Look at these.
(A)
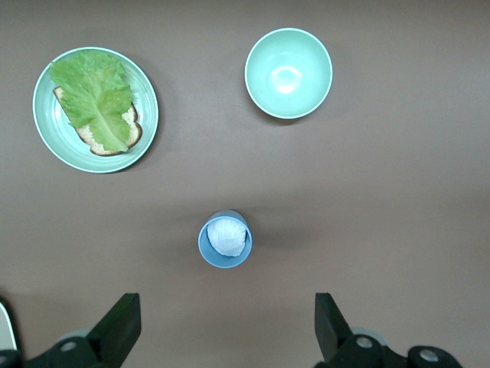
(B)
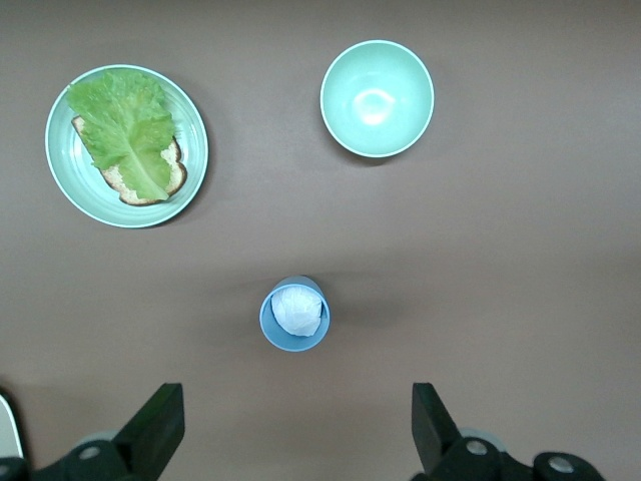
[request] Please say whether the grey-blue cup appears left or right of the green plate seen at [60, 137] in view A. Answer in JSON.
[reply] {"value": "right"}
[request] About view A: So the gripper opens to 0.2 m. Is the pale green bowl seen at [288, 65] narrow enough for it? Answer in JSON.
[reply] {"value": true}
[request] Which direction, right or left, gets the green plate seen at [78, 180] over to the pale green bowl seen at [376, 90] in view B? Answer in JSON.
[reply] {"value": "right"}
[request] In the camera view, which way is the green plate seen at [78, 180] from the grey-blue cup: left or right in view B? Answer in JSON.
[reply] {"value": "left"}
